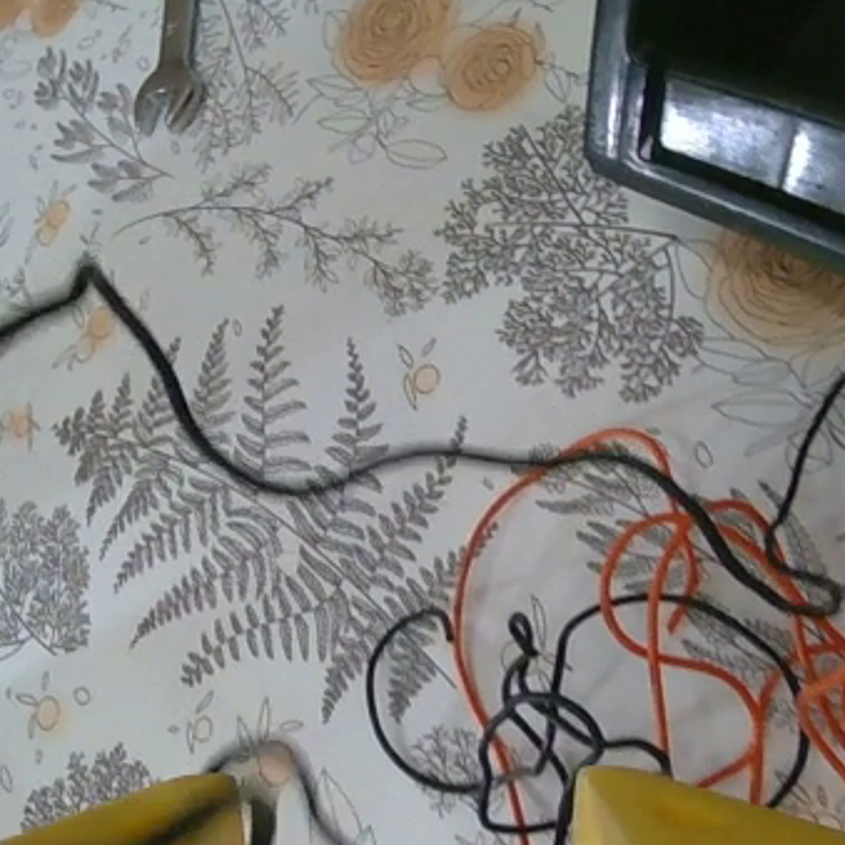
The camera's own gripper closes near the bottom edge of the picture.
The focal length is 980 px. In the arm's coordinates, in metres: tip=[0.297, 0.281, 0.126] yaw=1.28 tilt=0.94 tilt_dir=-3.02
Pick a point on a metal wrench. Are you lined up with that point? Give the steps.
Metal wrench: pixel (170, 95)
Where the gripper would land if it went straight down: (688, 828)
Error right in the picture ≈ -0.137 m
Error up in the picture ≈ 0.230 m
Picture right, in the arm's axes = (cos(yaw), sin(yaw)) = (cos(1.28), sin(1.28)) = (0.287, 0.958)
Picture up, in the arm's axes = (-sin(yaw), cos(yaw)) = (-0.958, 0.287)
Move = error right × picture right + error up × picture up = -0.137 × (0.287, 0.958) + 0.230 × (-0.958, 0.287) = (-0.260, -0.065) m
Goal = tip + move = (0.297, 0.281) + (-0.260, -0.065) = (0.037, 0.216) m
Distance to move = √((-0.260)² + (-0.065)²) = 0.268 m
Lined up (within 0.02 m)? 0.268 ≥ 0.02, so no
